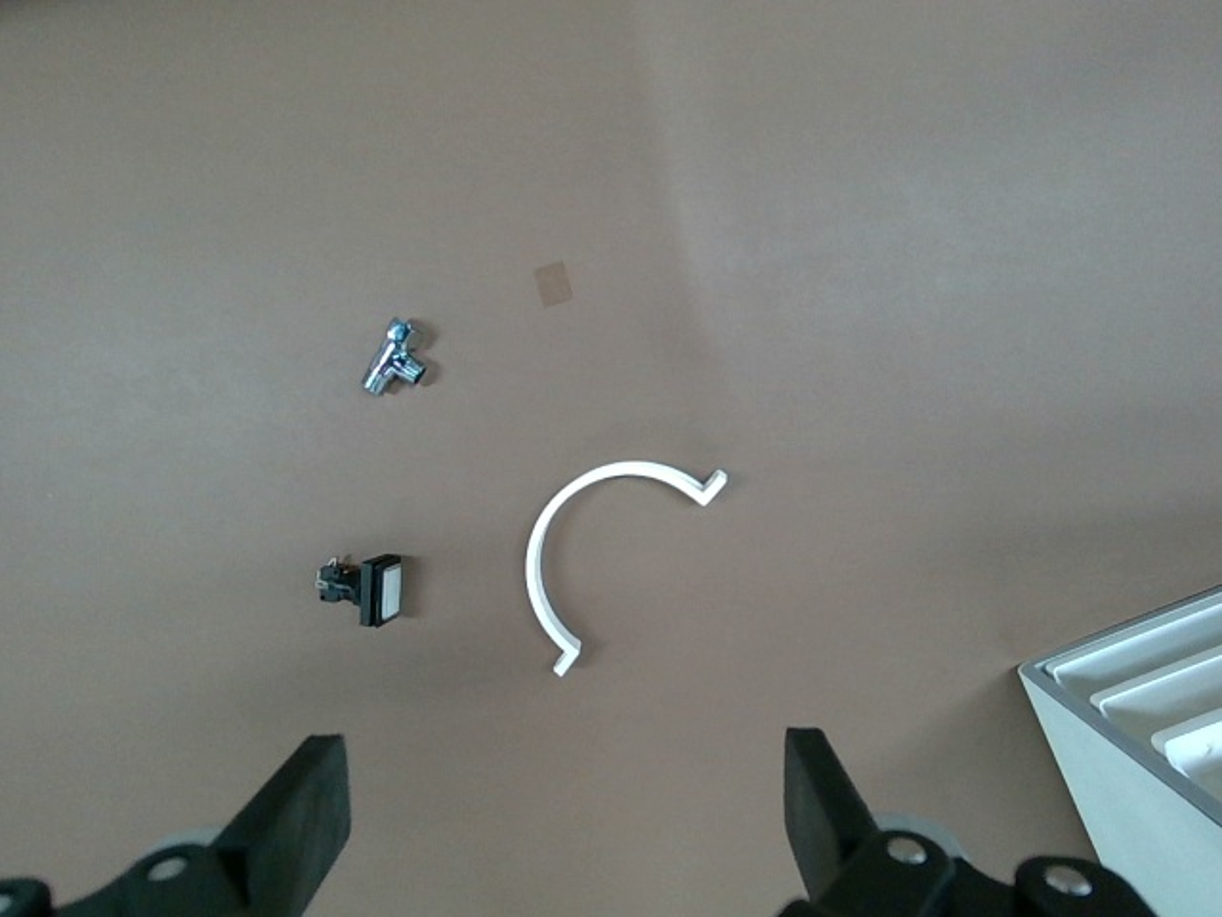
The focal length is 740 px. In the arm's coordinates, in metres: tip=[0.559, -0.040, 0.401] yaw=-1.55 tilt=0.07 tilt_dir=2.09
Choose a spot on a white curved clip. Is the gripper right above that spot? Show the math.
White curved clip: at (621, 469)
Where the gripper would land: (635, 484)
Error right in the image ≈ -0.010 m
Error up in the image ≈ 0.012 m
Image right, in the arm's axes = (cos(yaw), sin(yaw)) = (cos(-1.55), sin(-1.55)) = (0.021, -1.000)
Image up, in the arm's axes = (-sin(yaw), cos(yaw)) = (1.000, 0.021)
Move = error right · image right + error up · image up = -0.010 · (0.021, -1.000) + 0.012 · (1.000, 0.021) = (0.012, 0.010) m
Target = tip + move = (0.559, -0.040) + (0.012, 0.010) = (0.571, -0.030) m
Length of the move = √(0.012² + 0.010²) = 0.016 m
Lined up (within 0.02 m)? 0.016 < 0.02, so yes
